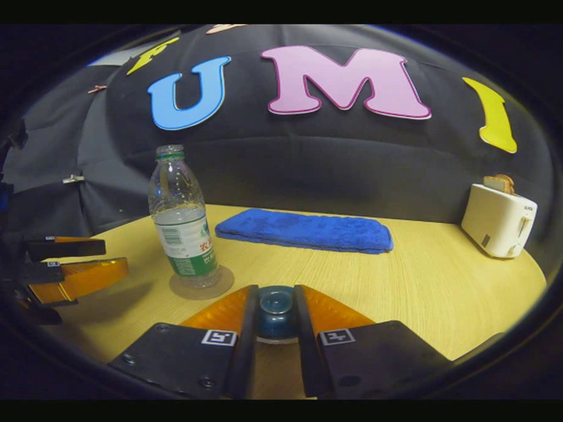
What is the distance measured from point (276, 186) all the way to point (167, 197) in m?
0.36

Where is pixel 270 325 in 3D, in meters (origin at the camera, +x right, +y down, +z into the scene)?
(-0.007, 0.084, 0.099)

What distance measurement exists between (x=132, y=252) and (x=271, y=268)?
28.9 centimetres

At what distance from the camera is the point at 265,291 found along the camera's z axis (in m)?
0.13

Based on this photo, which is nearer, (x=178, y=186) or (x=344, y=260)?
(x=178, y=186)

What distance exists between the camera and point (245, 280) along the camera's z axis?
226 mm

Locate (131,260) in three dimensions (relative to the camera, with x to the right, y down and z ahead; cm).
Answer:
(-27.9, 9.6, 24.3)

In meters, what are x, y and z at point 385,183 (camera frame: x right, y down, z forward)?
(0.254, -0.083, 0.394)

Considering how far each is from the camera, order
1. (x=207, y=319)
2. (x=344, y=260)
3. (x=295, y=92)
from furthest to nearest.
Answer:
1. (x=295, y=92)
2. (x=344, y=260)
3. (x=207, y=319)

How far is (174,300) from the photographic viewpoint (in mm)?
169

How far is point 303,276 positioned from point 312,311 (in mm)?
144

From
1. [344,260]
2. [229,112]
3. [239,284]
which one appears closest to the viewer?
[239,284]

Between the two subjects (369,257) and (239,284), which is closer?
(239,284)

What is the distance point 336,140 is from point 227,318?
0.42 metres

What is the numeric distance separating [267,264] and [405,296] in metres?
0.21

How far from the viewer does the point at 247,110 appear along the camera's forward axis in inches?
15.29

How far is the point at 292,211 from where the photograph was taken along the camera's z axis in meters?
0.51

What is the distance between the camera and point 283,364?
0.324 ft

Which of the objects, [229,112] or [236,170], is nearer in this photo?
[229,112]

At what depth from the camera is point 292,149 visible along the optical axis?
420mm

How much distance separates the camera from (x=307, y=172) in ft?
1.45

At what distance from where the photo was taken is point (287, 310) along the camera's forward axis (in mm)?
108

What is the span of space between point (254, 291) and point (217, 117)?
0.48m
